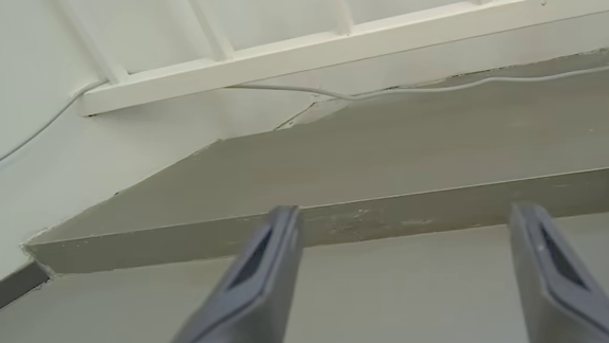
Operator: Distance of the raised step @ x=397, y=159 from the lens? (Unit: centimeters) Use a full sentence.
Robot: Looking through the camera, the raised step @ x=397, y=159 is about 75.0 centimeters away.
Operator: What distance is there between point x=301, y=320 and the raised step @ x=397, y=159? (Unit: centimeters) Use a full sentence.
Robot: Going straight from point x=301, y=320 to the raised step @ x=397, y=159 covers 26.3 centimeters.
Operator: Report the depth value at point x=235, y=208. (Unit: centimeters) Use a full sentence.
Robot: From the lens, point x=235, y=208 is about 79.9 centimeters away.
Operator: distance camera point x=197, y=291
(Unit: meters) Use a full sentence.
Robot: From the lens, point x=197, y=291 is about 0.791 meters away.
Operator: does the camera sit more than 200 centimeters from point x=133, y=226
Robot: no
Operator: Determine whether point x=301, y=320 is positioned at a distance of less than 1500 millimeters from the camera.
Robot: yes
